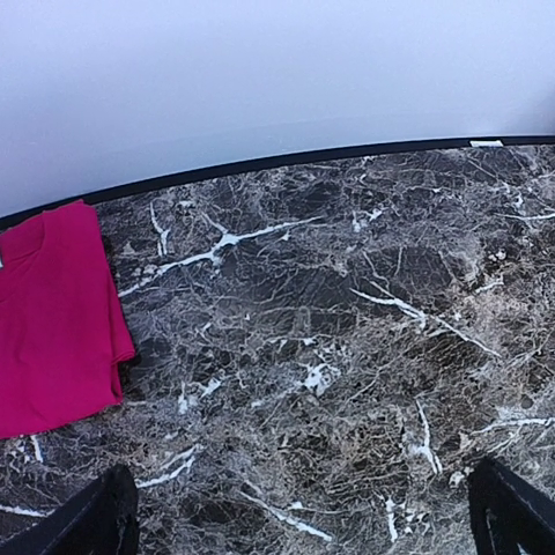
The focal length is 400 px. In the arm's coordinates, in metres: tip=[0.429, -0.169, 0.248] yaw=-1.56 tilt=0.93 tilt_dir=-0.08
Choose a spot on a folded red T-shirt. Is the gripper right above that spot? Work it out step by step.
Folded red T-shirt: pixel (16, 335)
Where the gripper would land: (271, 483)
Error right in the image ≈ -0.237 m
Error up in the image ≈ 0.105 m
Image right, in the arm's axes = (cos(yaw), sin(yaw)) = (cos(-1.56), sin(-1.56)) = (0.011, -1.000)
Image up, in the arm's axes = (-sin(yaw), cos(yaw)) = (1.000, 0.011)
Move = error right * image right + error up * image up = -0.237 * (0.011, -1.000) + 0.105 * (1.000, 0.011) = (0.102, 0.238) m
New position = tip + move = (0.429, -0.169) + (0.102, 0.238) = (0.531, 0.069) m
Distance to move = sqrt(0.102^2 + 0.238^2) = 0.259 m
Lined up (within 0.02 m)? 0.259 >= 0.02, so no
